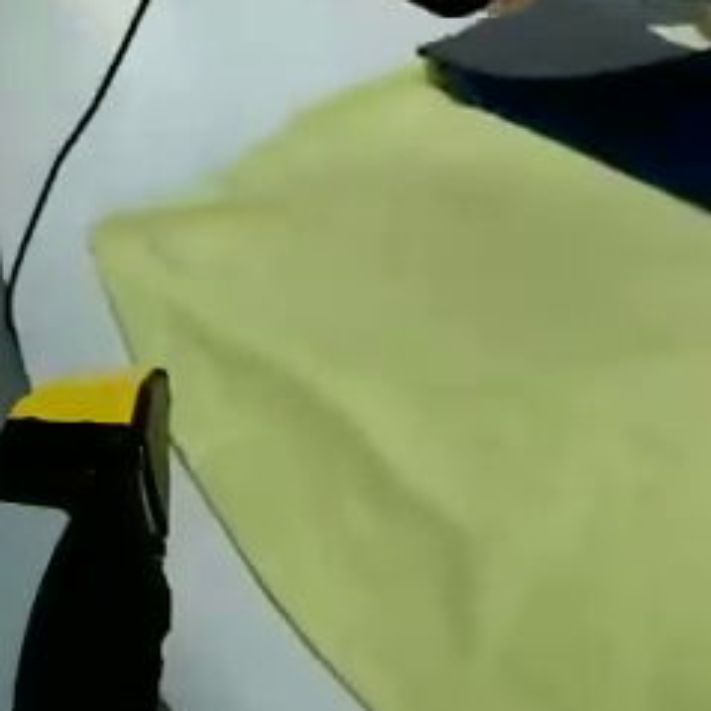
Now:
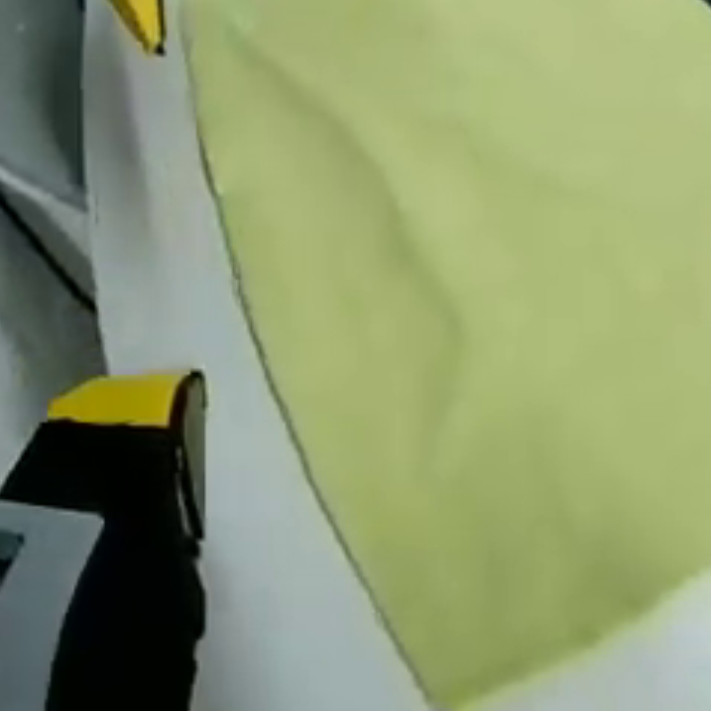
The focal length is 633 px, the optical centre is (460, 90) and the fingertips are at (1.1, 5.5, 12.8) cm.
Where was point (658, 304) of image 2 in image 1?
[634, 458]
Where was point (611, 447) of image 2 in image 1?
[636, 601]
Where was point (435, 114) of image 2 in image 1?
[376, 344]
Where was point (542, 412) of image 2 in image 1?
[560, 586]
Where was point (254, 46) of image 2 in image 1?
[185, 310]
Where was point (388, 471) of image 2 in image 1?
[434, 678]
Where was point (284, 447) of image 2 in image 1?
[331, 688]
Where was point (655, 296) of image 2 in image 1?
[632, 454]
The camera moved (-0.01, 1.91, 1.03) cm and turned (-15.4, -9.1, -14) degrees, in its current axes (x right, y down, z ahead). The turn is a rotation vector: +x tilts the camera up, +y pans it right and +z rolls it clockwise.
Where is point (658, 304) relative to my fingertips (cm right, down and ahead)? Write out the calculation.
In image 1: (634, 458)
Lens distortion: too large to triangulate
Depth ~ 18.7 cm
Right of the camera ~ 6.3 cm
Down from the camera ~ 6.9 cm
Offset = (right, down, depth) - fingertips = (6.3, 6.9, 18.7) - (1.1, 5.5, 12.8) = (5.2, 1.4, 5.9) cm
Would closing now pinch that exact spot? no
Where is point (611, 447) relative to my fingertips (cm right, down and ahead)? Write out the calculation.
In image 1: (636, 601)
Lens distortion: too large to triangulate
Depth ~ 15.6 cm
Right of the camera ~ 4.3 cm
Down from the camera ~ 10.2 cm
Offset = (right, down, depth) - fingertips = (4.3, 10.2, 15.6) - (1.1, 5.5, 12.8) = (3.2, 4.7, 2.8) cm
Would closing now pinch that exact spot? no
